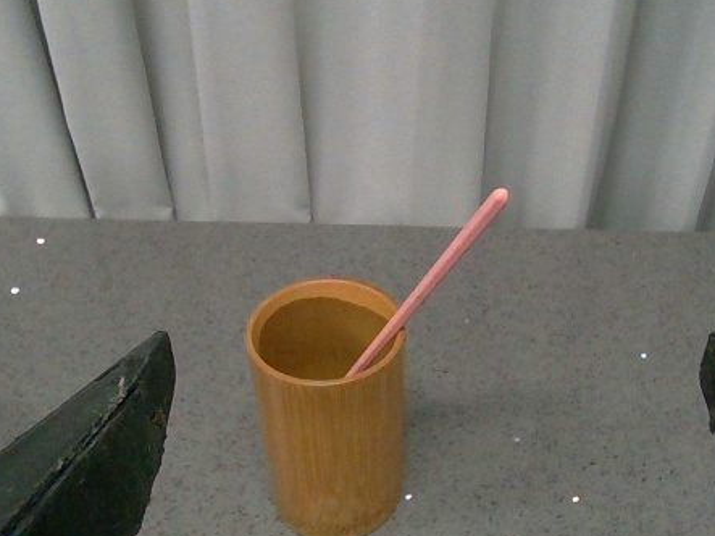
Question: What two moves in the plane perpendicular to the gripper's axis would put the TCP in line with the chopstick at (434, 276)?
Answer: Move 0.021 m to the right and 0.109 m down.

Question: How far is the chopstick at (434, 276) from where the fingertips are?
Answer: Distance is 0.201 m.

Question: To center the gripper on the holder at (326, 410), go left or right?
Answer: Left!

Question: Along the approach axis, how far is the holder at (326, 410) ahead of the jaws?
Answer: Estimated 0.136 m.

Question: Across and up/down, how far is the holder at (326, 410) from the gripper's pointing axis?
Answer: To line the gripper up with the holder at (326, 410) in its own frame, it should move 0.029 m to the left and 0.164 m down.

